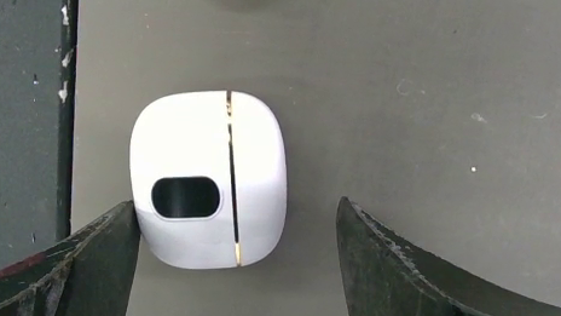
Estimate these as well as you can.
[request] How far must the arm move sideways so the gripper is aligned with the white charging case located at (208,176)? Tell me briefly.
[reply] 0.008 meters to the left, more or less.
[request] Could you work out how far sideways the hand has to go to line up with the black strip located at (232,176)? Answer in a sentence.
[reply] I'd say 0.001 meters to the left.
